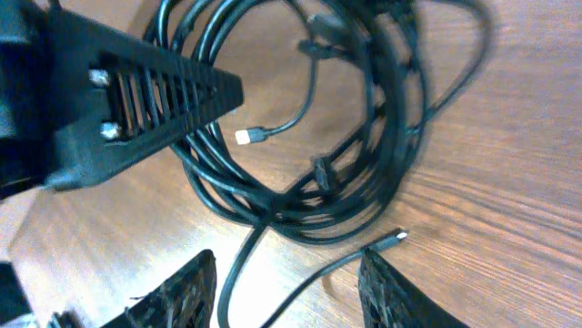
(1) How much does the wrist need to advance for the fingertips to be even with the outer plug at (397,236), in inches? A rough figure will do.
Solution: about 5 inches
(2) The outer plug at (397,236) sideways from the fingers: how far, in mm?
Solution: 90 millimeters right
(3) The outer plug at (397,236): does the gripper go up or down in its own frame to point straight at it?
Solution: down
